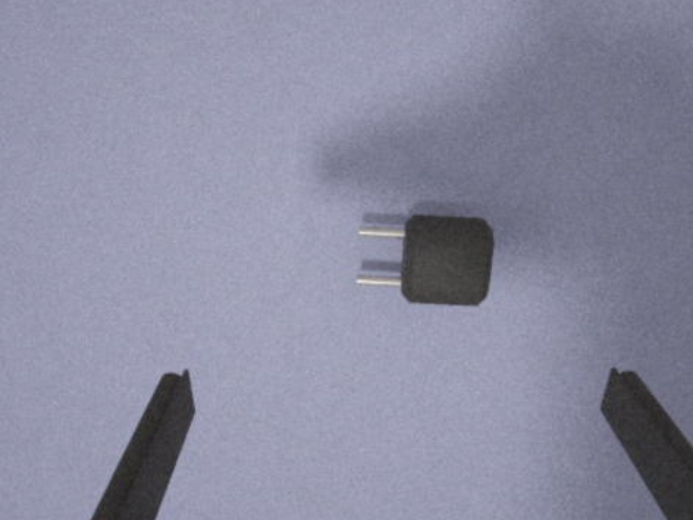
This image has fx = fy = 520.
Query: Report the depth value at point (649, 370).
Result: It's about 218 millimeters away.
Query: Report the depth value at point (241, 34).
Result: It's about 193 millimeters away.
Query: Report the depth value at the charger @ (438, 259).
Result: It's about 186 millimeters away.
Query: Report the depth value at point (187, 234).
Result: It's about 213 millimeters away.
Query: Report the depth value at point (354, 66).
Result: It's about 194 millimeters away.
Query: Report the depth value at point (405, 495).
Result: It's about 238 millimeters away.
